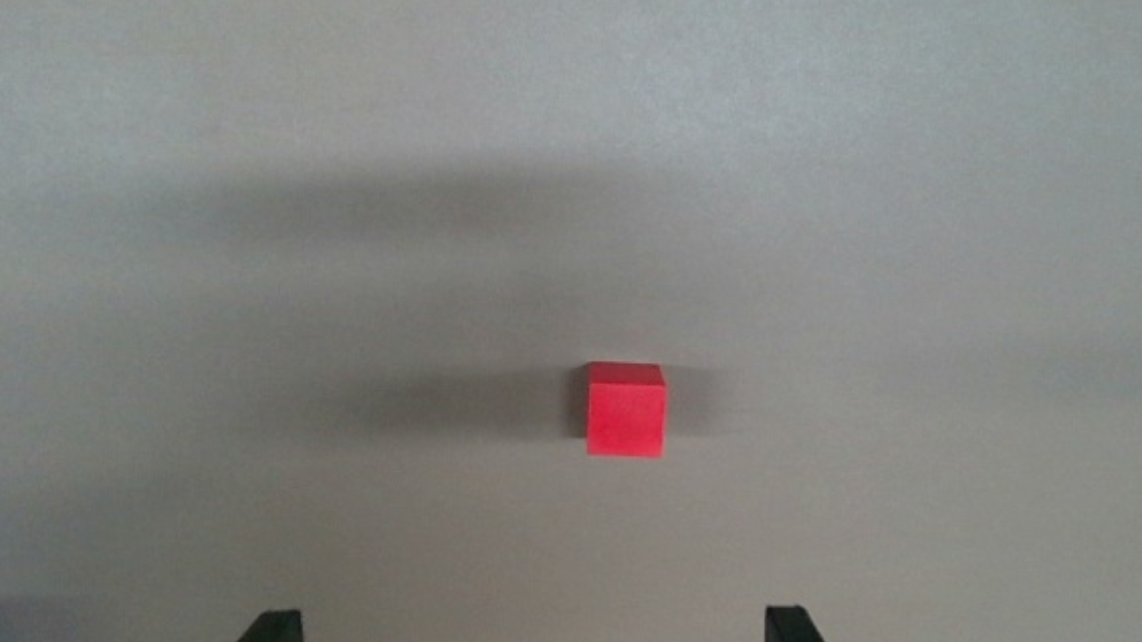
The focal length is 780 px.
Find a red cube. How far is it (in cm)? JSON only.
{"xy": [626, 392], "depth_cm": 35.5}
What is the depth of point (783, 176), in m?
0.36
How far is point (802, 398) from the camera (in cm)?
38.9
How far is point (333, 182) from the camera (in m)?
0.36
